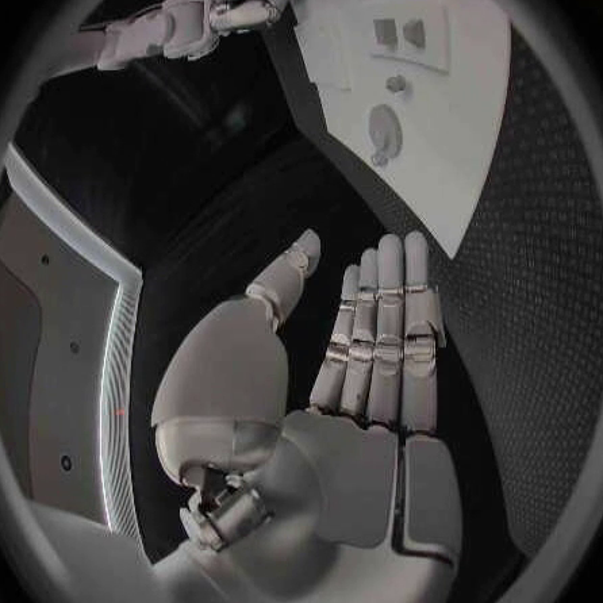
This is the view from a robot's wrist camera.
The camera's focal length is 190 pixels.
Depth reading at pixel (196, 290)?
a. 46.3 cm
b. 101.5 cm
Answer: b. 101.5 cm
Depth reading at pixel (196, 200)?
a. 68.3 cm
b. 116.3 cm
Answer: b. 116.3 cm
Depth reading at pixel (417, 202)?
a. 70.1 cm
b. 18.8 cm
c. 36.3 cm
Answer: b. 18.8 cm
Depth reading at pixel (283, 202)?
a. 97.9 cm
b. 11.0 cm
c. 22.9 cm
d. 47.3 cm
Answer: a. 97.9 cm
